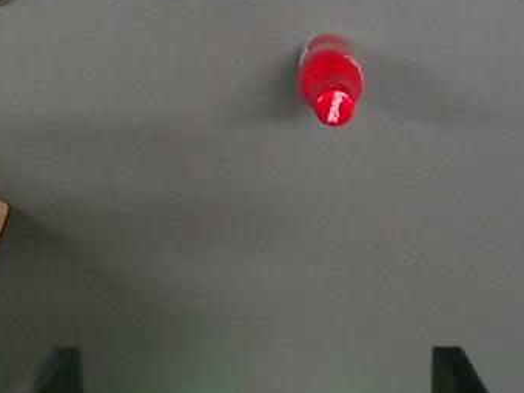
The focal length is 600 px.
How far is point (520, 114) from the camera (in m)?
0.601
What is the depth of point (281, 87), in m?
0.596
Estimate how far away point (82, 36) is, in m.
0.583
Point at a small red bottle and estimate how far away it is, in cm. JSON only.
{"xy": [330, 79], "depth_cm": 43.4}
